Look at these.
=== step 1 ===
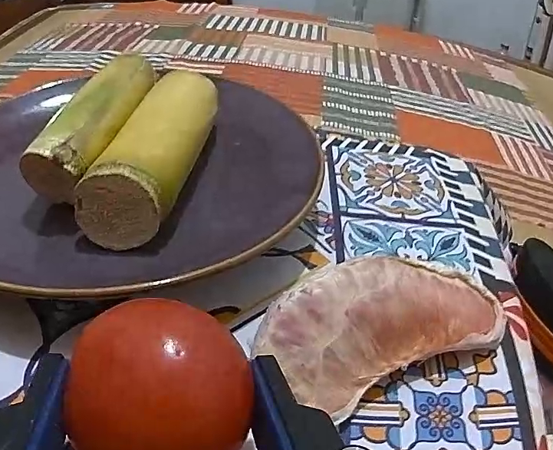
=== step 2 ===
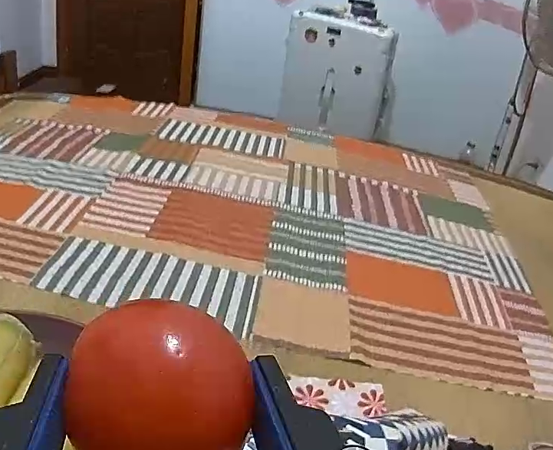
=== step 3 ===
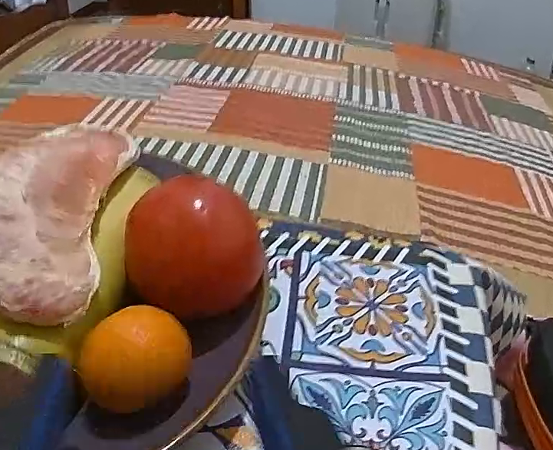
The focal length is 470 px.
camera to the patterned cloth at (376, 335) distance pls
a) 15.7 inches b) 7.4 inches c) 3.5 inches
b
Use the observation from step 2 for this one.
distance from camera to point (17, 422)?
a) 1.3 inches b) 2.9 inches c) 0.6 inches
b
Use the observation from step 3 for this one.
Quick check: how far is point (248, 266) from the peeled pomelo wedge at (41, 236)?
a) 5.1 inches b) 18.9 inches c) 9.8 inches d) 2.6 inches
d
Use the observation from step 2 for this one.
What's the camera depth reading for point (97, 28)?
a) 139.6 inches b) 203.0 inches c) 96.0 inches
c
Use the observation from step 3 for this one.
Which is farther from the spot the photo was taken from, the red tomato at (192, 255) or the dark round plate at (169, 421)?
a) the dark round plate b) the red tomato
b
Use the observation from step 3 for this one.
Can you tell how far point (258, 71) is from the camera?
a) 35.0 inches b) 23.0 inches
a
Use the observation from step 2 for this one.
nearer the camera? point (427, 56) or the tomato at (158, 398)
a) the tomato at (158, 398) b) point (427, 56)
a
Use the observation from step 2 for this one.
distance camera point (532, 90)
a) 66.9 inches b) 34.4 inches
a
